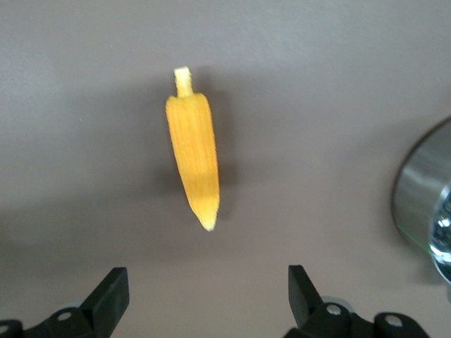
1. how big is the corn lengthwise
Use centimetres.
21.4 centimeters.
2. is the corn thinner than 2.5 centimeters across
No.
